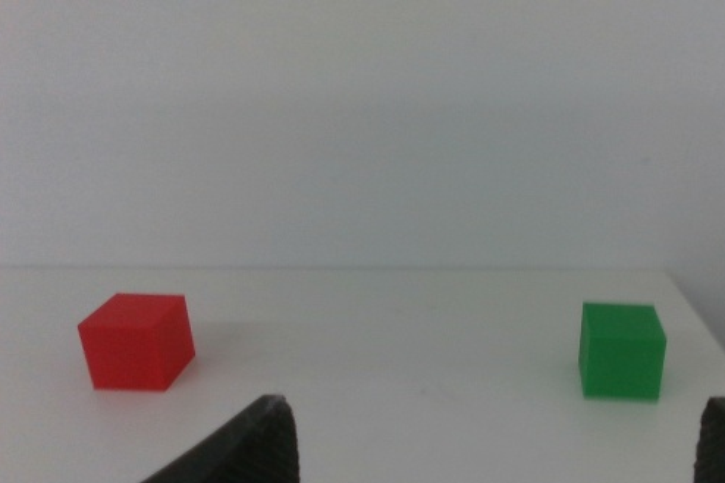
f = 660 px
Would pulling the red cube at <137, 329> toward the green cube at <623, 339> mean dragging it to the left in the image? no
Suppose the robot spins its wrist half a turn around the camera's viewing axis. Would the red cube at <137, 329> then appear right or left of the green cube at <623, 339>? right
